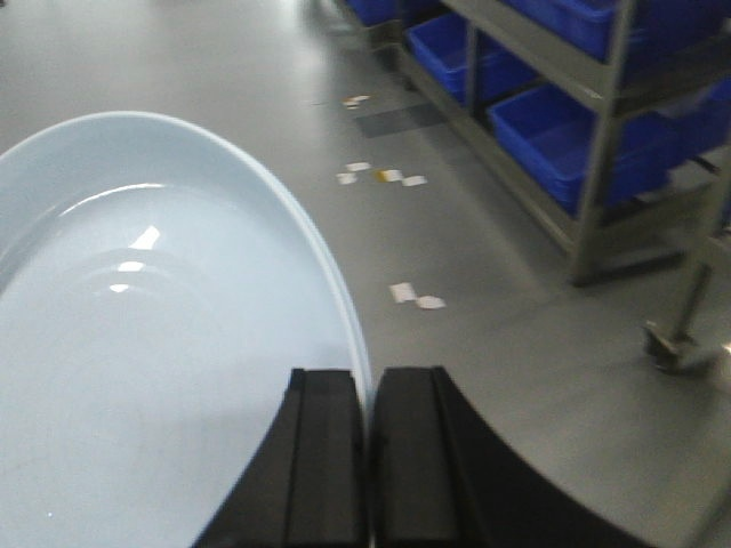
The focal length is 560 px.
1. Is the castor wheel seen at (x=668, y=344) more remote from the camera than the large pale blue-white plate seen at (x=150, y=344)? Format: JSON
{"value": true}
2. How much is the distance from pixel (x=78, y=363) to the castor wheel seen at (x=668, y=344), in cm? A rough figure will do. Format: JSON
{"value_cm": 132}
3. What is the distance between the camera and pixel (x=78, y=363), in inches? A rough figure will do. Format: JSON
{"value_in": 7}
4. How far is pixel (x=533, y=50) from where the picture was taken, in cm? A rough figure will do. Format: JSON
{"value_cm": 134}
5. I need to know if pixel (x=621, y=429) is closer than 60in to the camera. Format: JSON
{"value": true}
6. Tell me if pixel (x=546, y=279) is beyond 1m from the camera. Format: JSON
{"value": true}
